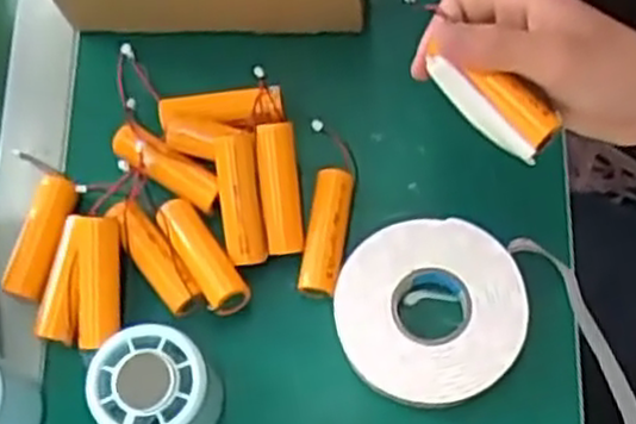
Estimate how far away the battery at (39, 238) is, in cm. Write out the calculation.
Edge pixels: (63, 177), (17, 297)
Physical size ≈ 7.1 cm
Size in pixels = √((63 − 17)² + (297 − 177)²) = 129 px
Focal length ≈ 850 px
Depth = focal length × physical size / size in pixels = 850 × 7.1 / 129 = 46.8 cm
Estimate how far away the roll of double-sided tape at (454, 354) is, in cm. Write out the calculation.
Edge pixels: (333, 312), (529, 312)
Physical size ≈ 10.8 cm
Size in pixels = 529 − 333 = 196 px
Depth = focal length × physical size / size in pixels = 850 × 10.8 / 196 = 46.8 cm
